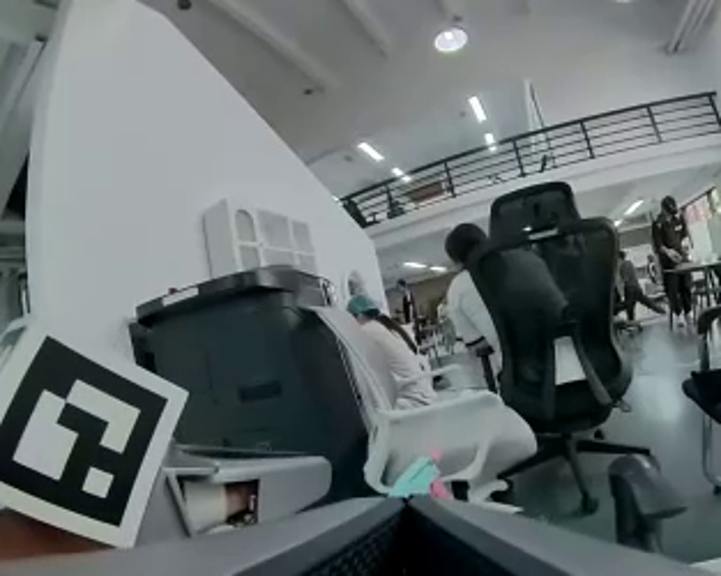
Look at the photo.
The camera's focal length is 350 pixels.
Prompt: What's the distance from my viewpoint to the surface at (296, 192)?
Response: 135.9 in.

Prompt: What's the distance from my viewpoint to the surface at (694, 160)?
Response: 129.5 in.

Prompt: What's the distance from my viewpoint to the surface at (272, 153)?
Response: 129.3 in.

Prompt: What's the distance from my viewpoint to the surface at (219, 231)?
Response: 90.9 in.

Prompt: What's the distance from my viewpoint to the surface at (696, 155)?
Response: 128.5 in.

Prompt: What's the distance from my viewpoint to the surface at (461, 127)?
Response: 216.7 in.

